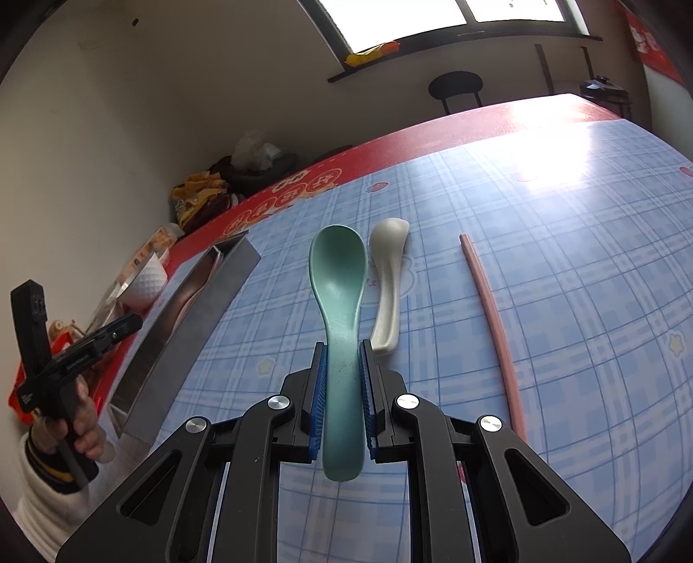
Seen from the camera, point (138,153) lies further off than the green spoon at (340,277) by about 65.9 cm.
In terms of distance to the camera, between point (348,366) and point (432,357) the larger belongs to point (432,357).
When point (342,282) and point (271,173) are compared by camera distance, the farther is point (271,173).
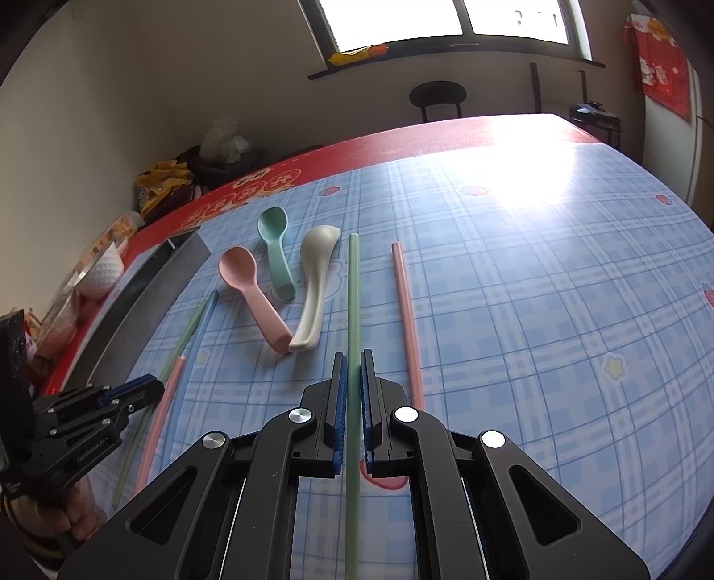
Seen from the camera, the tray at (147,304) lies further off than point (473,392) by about 11.8 cm.
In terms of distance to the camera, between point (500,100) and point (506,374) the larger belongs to point (500,100).
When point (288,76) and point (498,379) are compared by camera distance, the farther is point (288,76).
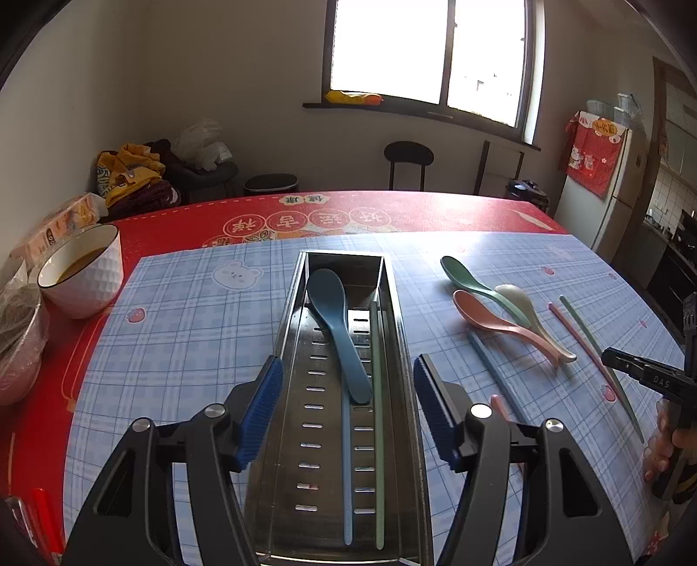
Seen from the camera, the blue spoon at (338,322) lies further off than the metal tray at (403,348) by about 4.8 cm.
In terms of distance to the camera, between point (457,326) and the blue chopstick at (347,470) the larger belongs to point (457,326).
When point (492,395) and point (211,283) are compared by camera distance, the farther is point (211,283).
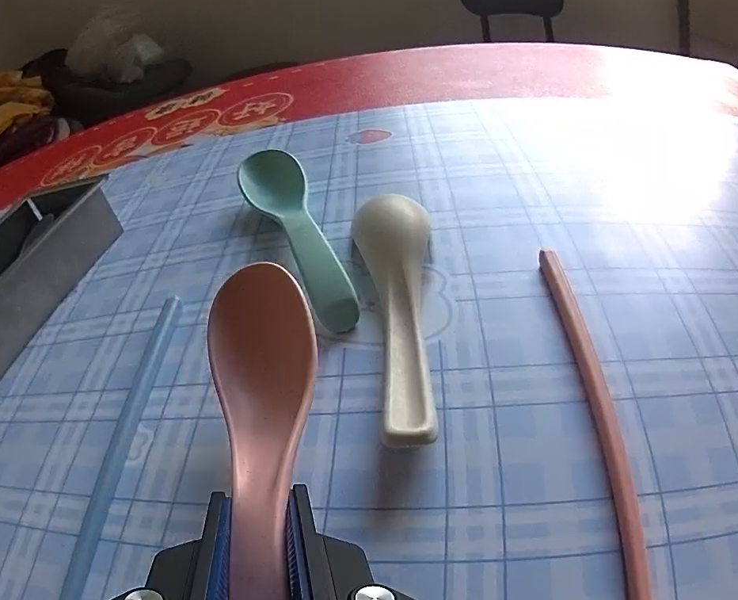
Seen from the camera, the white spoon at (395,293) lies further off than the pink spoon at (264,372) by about 4.7 cm.
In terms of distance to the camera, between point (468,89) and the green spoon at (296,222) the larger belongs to point (468,89).
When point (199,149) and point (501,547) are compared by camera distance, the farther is point (199,149).
